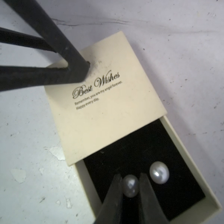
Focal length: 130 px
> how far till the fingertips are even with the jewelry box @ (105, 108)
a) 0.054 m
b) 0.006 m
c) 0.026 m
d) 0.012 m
c
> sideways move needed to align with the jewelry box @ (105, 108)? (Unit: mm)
left 19 mm
